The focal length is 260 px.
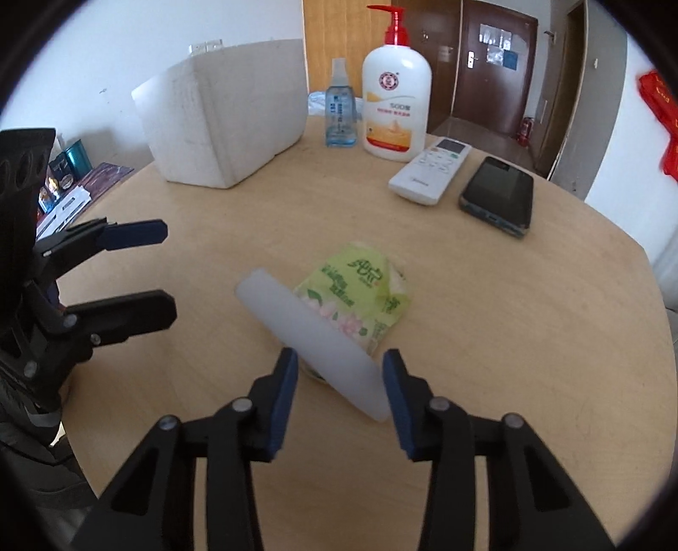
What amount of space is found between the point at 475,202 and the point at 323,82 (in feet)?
5.604

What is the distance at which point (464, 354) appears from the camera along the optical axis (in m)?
0.139

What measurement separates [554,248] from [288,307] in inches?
10.05

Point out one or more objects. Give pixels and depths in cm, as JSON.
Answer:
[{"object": "tissue pack", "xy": [362, 292], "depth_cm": 13.3}, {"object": "tube", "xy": [311, 337], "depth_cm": 12.1}]

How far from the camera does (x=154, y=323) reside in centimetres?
8.8

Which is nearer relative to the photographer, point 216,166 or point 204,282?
point 204,282

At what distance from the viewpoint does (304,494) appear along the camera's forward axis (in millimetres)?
96

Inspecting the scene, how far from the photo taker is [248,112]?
224mm

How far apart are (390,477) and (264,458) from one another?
7.3 cm

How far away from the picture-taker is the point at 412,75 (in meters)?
0.193

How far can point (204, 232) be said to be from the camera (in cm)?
21.7

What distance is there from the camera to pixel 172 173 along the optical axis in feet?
0.919

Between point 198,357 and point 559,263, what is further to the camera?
point 559,263

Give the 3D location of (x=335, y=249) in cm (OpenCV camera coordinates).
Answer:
(-0.3, -3.0, 19.4)

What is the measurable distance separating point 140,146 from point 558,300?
4.352 ft

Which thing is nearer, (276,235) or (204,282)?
(204,282)

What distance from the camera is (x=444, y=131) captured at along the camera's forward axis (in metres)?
2.446

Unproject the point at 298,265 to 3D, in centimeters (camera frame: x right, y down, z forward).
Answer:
(-2.9, -1.6, 18.5)
